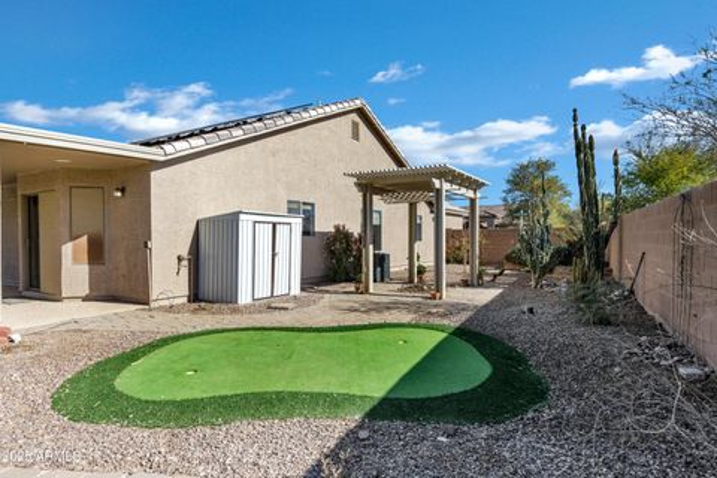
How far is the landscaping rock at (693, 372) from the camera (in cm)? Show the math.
Edges: (676, 372), (709, 373)
True size ≈ 34.0 cm
Apparent size = sqrt((709 - 676)^2 + (373 - 372)^2) = 33 px
Focal length ≈ 460 px
Distance from the camera = focal length * true size / apparent size = 460 * 34.0 / 33 = 473.9 cm
